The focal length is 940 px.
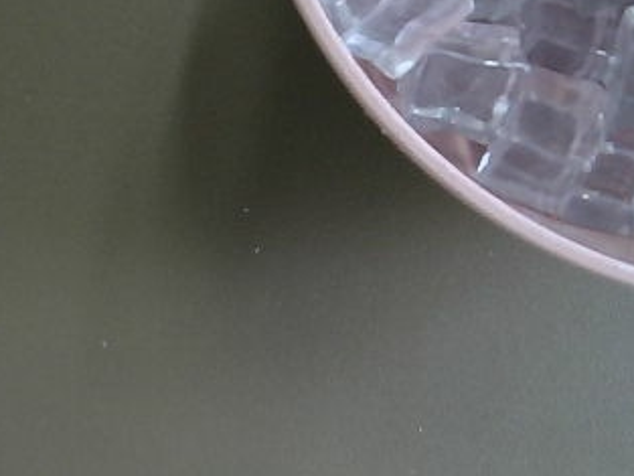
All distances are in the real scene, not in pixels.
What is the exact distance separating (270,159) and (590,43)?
0.301 ft

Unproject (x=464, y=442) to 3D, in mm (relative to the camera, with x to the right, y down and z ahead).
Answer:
(41, 57, 261)

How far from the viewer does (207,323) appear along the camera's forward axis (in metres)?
0.260

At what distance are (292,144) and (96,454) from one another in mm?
102

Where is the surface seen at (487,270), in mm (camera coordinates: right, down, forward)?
(48, 9, 263)

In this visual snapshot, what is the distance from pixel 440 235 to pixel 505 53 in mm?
66

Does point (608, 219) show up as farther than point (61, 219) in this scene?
No

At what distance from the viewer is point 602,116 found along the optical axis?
0.214 m

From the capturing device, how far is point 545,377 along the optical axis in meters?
0.263

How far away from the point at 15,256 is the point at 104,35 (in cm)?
6.6

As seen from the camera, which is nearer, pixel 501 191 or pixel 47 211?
pixel 501 191

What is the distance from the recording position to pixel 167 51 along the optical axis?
262 mm

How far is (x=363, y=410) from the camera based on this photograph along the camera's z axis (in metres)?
0.260

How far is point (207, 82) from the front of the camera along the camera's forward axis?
26.2 centimetres

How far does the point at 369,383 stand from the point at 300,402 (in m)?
0.020

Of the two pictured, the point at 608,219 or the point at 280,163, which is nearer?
the point at 608,219

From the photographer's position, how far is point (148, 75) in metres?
0.262

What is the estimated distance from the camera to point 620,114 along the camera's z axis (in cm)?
21.3

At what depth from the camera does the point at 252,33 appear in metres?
0.263

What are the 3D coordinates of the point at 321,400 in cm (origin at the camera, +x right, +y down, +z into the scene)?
(0.1, 4.5, 26.0)

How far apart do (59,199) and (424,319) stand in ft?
0.351
